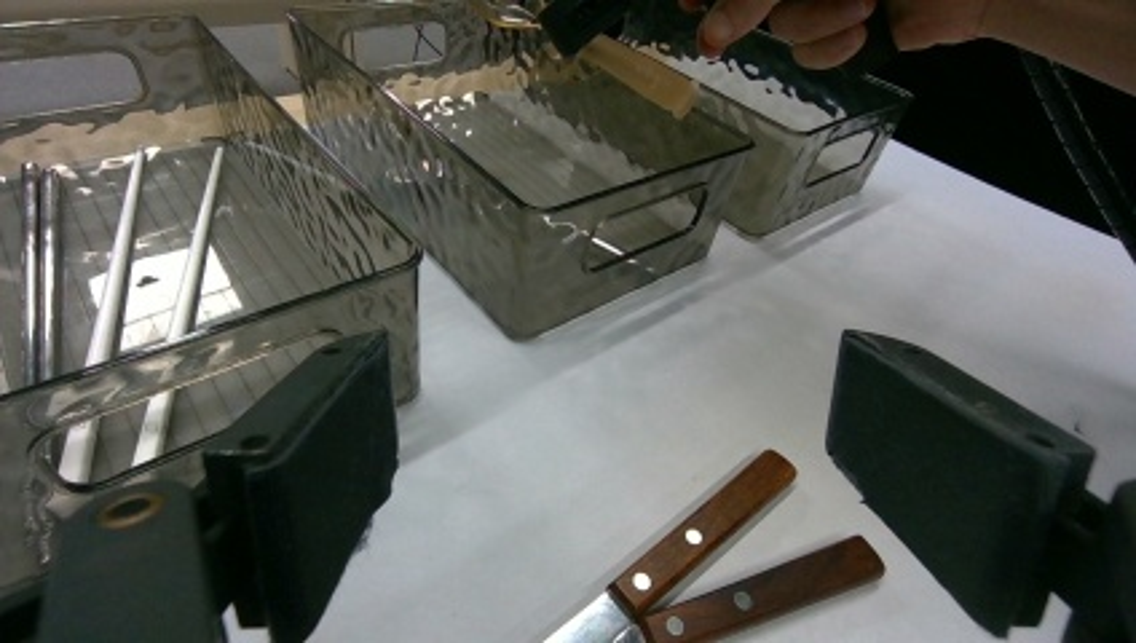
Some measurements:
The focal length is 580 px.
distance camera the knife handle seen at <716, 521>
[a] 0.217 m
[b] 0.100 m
[a]
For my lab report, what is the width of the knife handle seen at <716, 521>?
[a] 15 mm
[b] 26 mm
[a]
